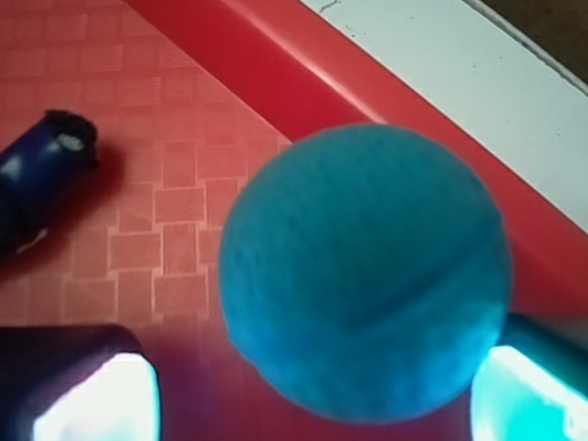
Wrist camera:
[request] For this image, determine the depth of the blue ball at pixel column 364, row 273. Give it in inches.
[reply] 2.0in.
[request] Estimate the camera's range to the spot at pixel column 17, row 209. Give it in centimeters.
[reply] 7.0cm.
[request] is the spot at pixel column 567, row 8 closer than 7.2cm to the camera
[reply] No.
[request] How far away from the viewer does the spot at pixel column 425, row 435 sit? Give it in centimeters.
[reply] 7.9cm.
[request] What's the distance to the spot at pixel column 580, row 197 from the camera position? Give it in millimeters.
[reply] 95mm.
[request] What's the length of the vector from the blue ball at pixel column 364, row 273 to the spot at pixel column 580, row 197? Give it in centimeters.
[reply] 7.2cm.
